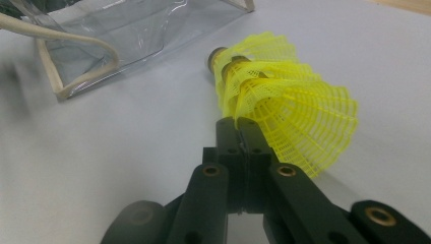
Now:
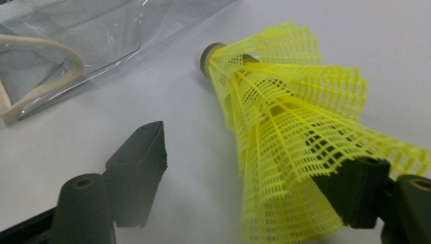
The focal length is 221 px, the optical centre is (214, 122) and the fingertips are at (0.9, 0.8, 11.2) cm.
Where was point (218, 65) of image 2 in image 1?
[218, 63]
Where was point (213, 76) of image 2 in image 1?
[215, 72]
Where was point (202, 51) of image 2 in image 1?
[210, 53]
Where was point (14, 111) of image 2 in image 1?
[66, 91]
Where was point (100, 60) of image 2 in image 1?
[131, 57]
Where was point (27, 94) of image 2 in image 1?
[76, 79]
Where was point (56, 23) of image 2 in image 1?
[102, 26]
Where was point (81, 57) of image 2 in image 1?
[118, 53]
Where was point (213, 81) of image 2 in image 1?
[215, 76]
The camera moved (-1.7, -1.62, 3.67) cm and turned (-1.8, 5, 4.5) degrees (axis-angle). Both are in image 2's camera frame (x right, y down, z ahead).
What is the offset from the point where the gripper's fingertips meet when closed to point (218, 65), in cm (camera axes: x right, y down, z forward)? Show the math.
Same point in image 1: (218, 63)
Lens distortion: small
Corrected for the turn = (218, 63) rotated by (1.8, -5, -4.5) degrees = (194, 56)
Parallax in x = 194 - 218 = -24 px
Pixels from centre = 194 - 214 = -20 px
Depth = (focal length * move right - pixels from centre * move ahead) / parallax = (221 * (-1.7) - (-20) * 3.67) / (-24) = (-375.7 - (-73.4)) / (-24) = -302.3 / (-24) = 12.6 cm
Right of the camera = (x - centre x) * depth / focal length = (218 - 214) * 12.6 / 221 = 0.2 cm
Down from the camera = (y - centre y) * depth / focal length = (65 - 122) * 12.6 / 221 = -3.2 cm
From the fingertips = (right, down, depth) - fingertips = (0.2, -3.2, 12.6) - (0.9, 0.8, 11.2) = (-0.7, -4.0, 1.4) cm
Between the fingers? no
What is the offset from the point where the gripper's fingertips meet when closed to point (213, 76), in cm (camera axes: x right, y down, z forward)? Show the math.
Same point in image 1: (215, 72)
Lens distortion: small
Corrected for the turn = (215, 72) rotated by (1.8, -5, -4.5) degrees = (191, 65)
Parallax in x = 191 - 213 = -22 px
Pixels from centre = 191 - 214 = -23 px
Depth = (focal length * move right - pixels from centre * move ahead) / parallax = (221 * (-1.7) - (-23) * 3.67) / (-22) = (-375.7 - (-84.41)) / (-22) = -291.29 / (-22) = 13.2 cm
Right of the camera = (x - centre x) * depth / focal length = (213 - 214) * 13.2 / 221 = -0.1 cm
Down from the camera = (y - centre y) * depth / focal length = (76 - 122) * 13.2 / 221 = -2.7 cm
From the fingertips = (right, down, depth) - fingertips = (-0.1, -2.7, 13.2) - (0.9, 0.8, 11.2) = (-1.0, -3.5, 2.0) cm
Between the fingers? no
